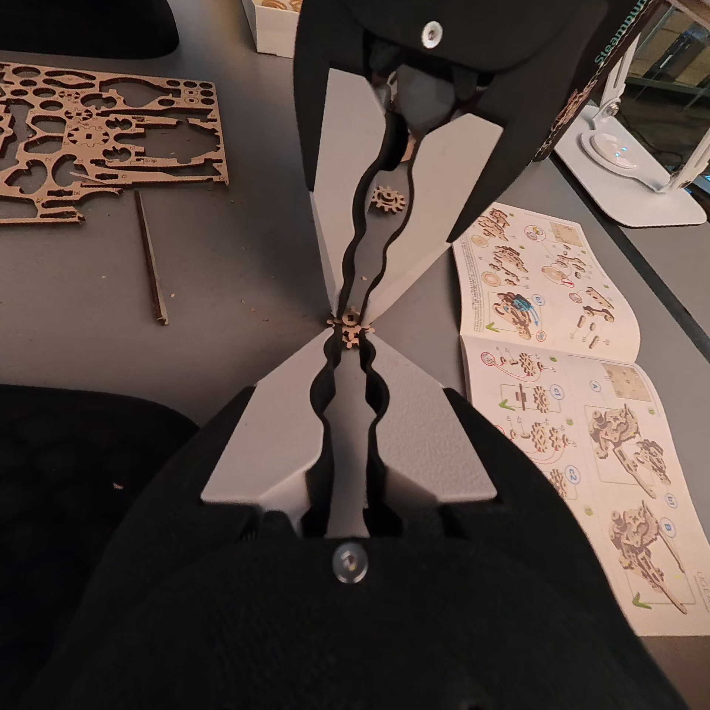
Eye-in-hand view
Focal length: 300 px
From the camera, the cut-out wooden sheet at [115, 127] is more distant than the surface at [534, 56] by 126mm.
Of the instruction booklet at [576, 384] and the loose gear at [388, 199], the shallower in depth is the instruction booklet.
The distance from the camera to the surface at [328, 368] is 105mm.
Seen from the camera, the surface at [280, 401] lies at a depth of 90mm.
